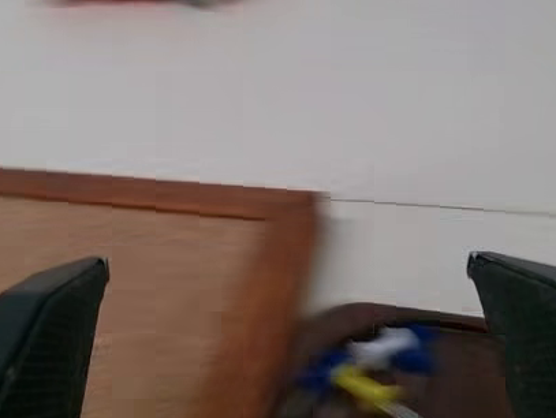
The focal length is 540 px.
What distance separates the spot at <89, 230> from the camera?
20.6 centimetres
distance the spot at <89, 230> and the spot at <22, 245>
2.6 centimetres
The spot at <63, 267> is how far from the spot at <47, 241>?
12.2 centimetres
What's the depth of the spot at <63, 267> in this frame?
9.2 centimetres
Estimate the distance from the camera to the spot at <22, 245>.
20.0 centimetres
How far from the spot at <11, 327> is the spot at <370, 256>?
14.7 centimetres
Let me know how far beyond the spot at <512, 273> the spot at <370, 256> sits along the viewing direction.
10.7 centimetres
